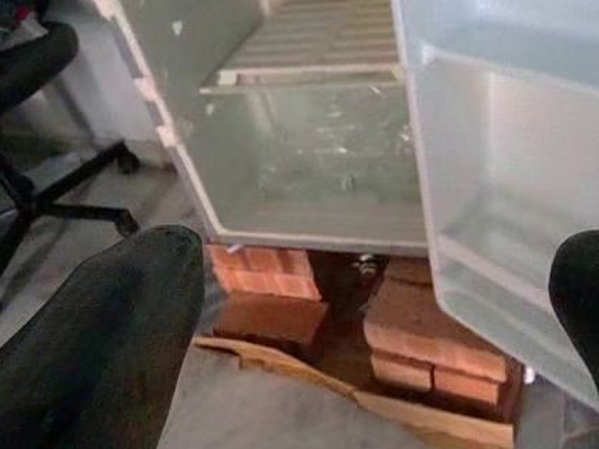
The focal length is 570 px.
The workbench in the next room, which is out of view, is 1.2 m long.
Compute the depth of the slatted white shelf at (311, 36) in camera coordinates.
82.3 centimeters

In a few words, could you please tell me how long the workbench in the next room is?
It is 1.2 m long.

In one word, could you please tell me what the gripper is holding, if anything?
Nothing

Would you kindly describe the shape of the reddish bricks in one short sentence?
The bricks are rectangular blocks.

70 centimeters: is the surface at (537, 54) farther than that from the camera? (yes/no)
no

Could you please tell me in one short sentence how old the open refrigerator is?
Sorry, I can't tell its age from the photo.

